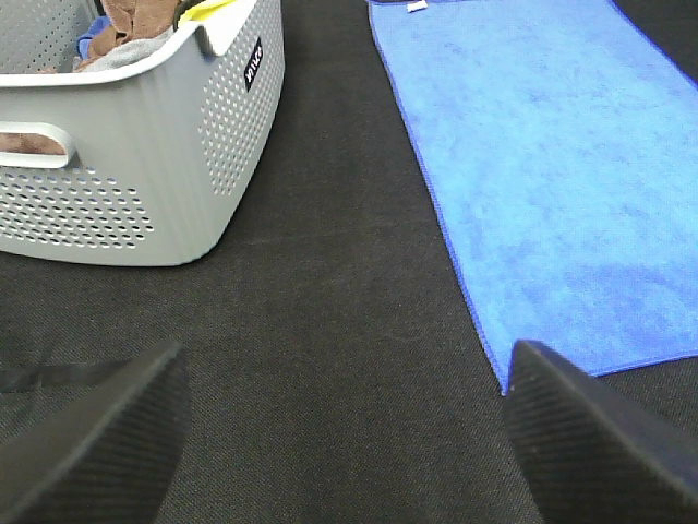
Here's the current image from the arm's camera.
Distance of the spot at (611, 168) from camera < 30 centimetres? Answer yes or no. No.
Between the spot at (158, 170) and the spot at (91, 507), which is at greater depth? spot at (158, 170)
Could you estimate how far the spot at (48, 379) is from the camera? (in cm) 38.6
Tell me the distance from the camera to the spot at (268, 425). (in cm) 36.2
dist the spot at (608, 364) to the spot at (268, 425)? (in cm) 24.5
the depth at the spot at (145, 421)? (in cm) 9.7
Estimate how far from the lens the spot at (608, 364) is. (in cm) 39.2
